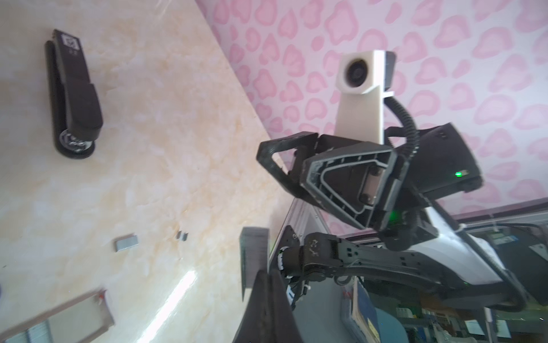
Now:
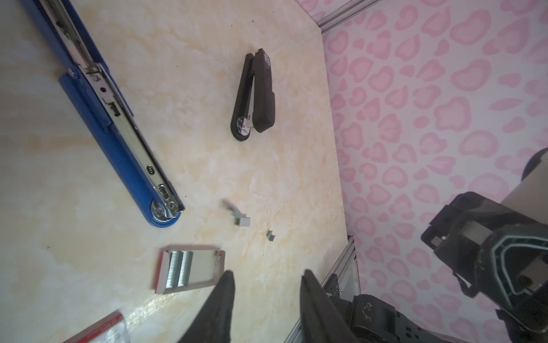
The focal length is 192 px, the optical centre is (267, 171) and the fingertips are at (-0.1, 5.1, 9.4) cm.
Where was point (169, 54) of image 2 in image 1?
out of view
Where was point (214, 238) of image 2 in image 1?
[87, 283]
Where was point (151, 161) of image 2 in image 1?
out of view
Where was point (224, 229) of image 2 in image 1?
[100, 266]
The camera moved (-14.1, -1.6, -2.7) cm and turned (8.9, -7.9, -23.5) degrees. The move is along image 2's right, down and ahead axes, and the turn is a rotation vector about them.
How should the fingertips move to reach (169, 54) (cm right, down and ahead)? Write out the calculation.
Same point in image 1: out of view, so can't triangulate
Depth ≈ 23.4 cm
Right of the camera ≈ -11.8 cm
Down from the camera ≈ -13.3 cm
Offset = (right, down, depth) - fingertips = (-11.8, -13.3, 23.4) - (-0.1, 5.1, 9.4) = (-11.7, -18.4, 14.0) cm
Between the fingers? no
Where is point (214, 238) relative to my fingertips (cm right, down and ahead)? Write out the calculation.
Same point in image 1: (87, 283)
Lens distortion: small
Corrected for the turn = (87, 283) rotated by (-8.9, 7.9, 23.5) degrees = (89, 233)
Disparity in x = 89 - 214 = -125 px
Pixels from centre = 89 - 267 = -178 px
Depth = (focal length * move right - pixels from centre * move ahead) / disparity = (192 * (-14.1) - (-178) * (-2.7)) / (-125) = (-2707.2 - 480.6) / (-125) = -3187.8 / (-125) = 25.5 cm
Right of the camera ≈ -7.0 cm
Down from the camera ≈ 8.3 cm
Offset = (right, down, depth) - fingertips = (-7.0, 8.3, 25.5) - (-0.1, 5.1, 9.4) = (-6.9, 3.2, 16.1) cm
Between the fingers? no
